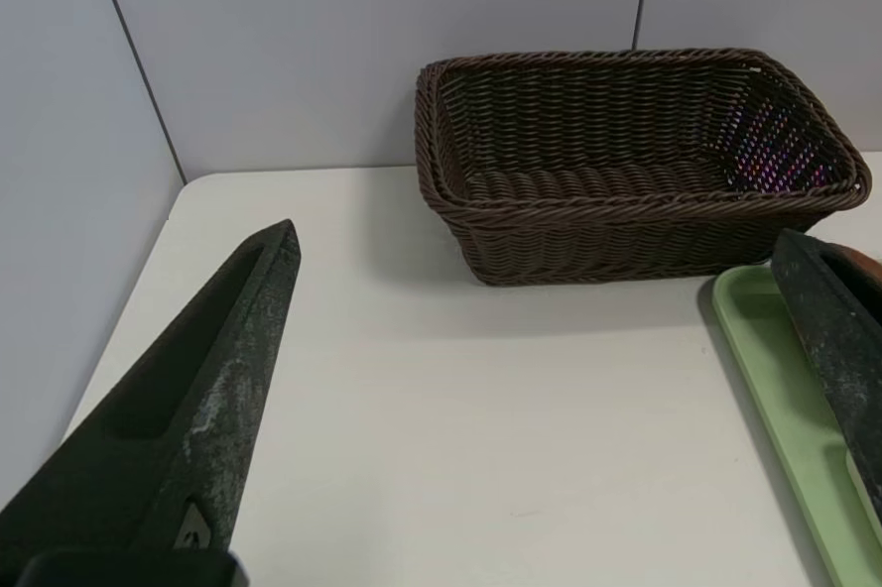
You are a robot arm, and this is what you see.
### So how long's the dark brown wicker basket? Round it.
30 centimetres

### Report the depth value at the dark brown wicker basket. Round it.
58 centimetres

